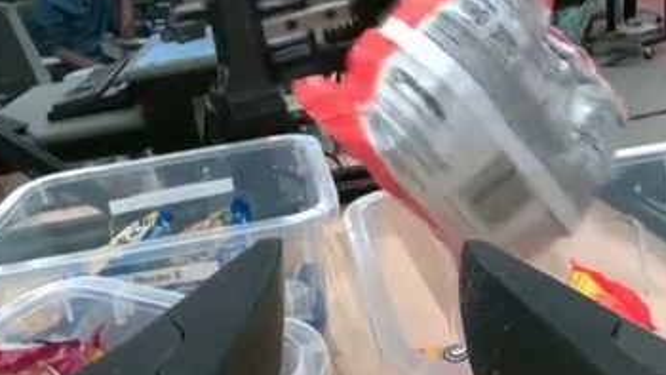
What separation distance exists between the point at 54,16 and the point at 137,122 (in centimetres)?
262.3

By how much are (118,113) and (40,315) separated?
0.846 meters

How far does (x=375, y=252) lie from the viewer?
34.8 cm

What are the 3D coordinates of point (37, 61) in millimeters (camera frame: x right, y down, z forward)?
(-1246, -529, 2504)

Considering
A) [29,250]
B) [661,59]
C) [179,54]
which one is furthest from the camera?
[661,59]

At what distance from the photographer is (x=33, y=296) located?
327mm

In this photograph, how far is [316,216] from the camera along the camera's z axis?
1.213ft

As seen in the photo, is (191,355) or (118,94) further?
(118,94)

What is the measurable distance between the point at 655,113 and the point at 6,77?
10.496 feet

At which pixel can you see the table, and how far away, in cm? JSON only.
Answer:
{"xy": [345, 315], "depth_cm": 52.9}

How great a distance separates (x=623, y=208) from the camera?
0.407 m

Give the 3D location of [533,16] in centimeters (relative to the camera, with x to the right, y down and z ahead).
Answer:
(5.9, -5.1, 18.1)

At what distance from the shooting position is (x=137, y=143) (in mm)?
1066

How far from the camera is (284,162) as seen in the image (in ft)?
1.752

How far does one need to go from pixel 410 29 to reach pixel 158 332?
13.1cm

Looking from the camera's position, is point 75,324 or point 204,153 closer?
point 75,324

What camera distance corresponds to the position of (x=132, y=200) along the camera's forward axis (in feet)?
1.735

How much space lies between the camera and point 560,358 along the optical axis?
73 millimetres
